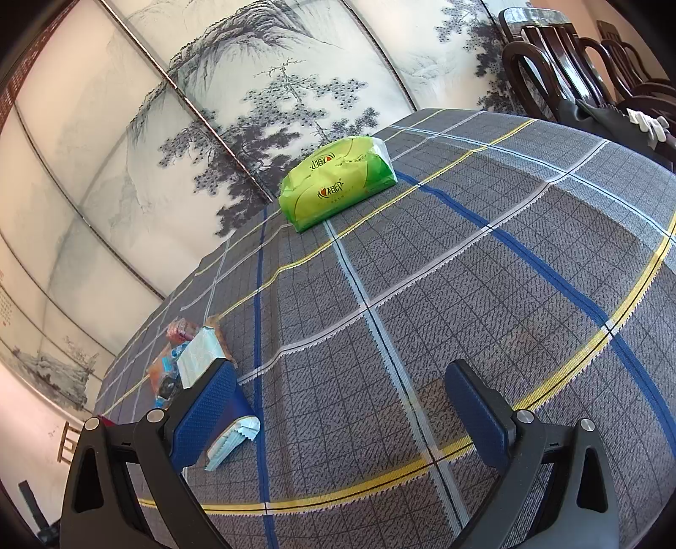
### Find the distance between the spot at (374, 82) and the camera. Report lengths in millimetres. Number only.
540

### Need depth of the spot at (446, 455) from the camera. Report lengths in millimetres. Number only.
90

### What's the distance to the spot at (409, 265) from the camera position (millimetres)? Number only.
180

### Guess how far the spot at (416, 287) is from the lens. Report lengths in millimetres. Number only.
163

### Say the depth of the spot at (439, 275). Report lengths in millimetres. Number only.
159

